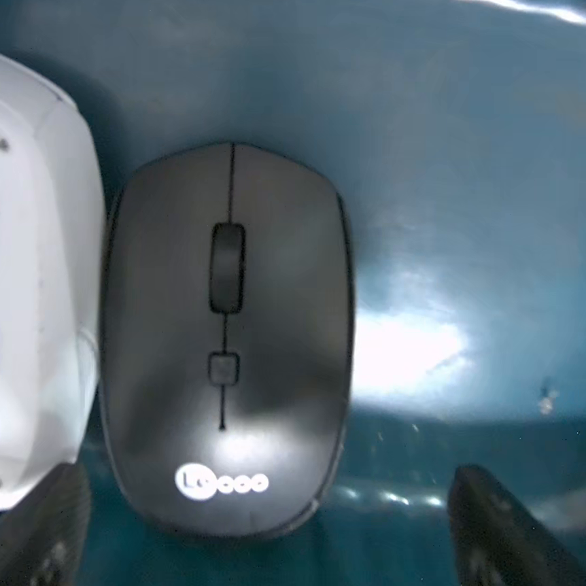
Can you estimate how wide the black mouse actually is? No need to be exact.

52 mm.

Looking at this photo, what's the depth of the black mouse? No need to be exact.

91 mm.

